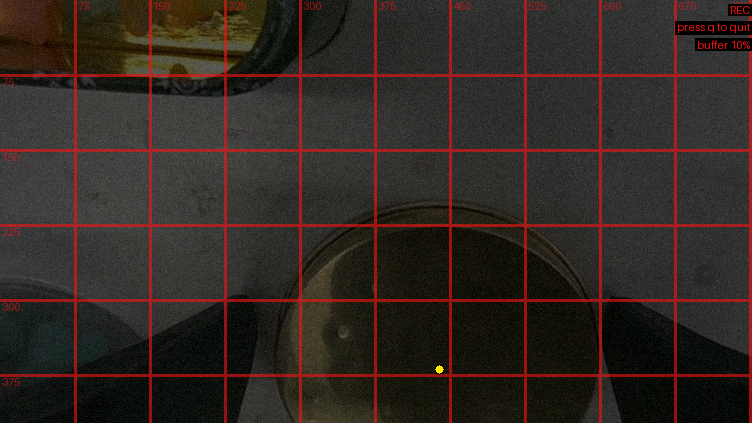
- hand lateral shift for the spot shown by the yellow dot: Right by 0.3 centimeters
